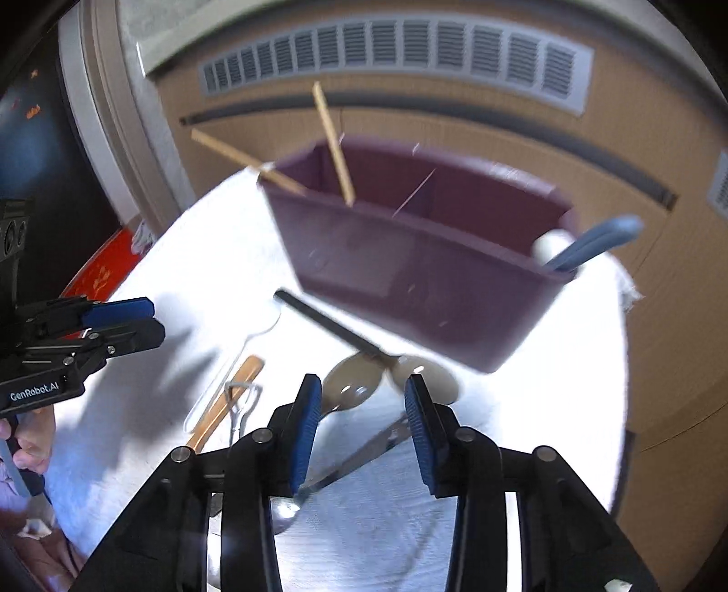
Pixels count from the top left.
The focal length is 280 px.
Input: Who is nearer to the camera, the purple organizer box seen at (422, 273) or the black-handled spoon seen at (336, 329)?
Output: The purple organizer box.
Input: How far back from the lens is the metal spoon seen at (350, 380)? [m]
Output: 0.184m.
Input: Between the spot at (360, 243) and the blue handle seen at (591, 246), which is nearer the lens?
Output: The blue handle seen at (591, 246).
Input: What's the spatial distance between the black-handled spoon seen at (336, 329) and the metal spoon seen at (350, 380)? [m]
Output: 0.042m.
Input: Give the depth of the spot at (276, 427) relative to the camera. [m]
Output: 0.083m.
